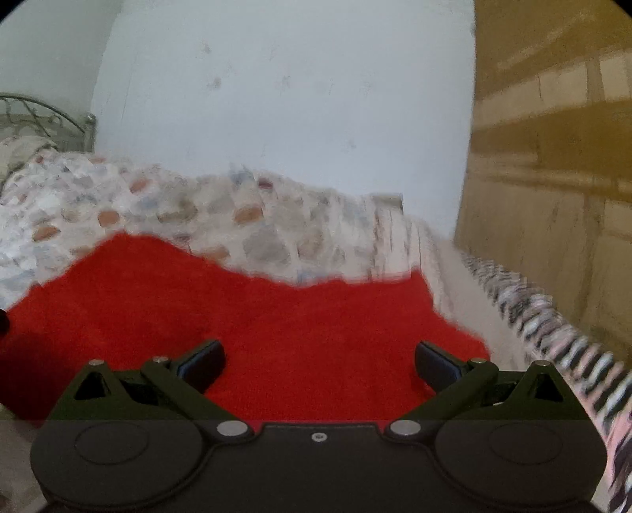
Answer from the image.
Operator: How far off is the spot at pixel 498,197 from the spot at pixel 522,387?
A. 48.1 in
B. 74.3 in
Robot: A
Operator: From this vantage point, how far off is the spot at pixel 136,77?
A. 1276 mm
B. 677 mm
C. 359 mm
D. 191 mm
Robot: A
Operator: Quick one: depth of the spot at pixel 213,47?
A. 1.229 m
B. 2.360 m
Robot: A
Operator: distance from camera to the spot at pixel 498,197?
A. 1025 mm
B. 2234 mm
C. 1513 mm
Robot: A
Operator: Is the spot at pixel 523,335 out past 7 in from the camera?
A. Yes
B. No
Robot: A
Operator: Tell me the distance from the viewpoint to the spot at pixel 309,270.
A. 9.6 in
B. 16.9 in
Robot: B
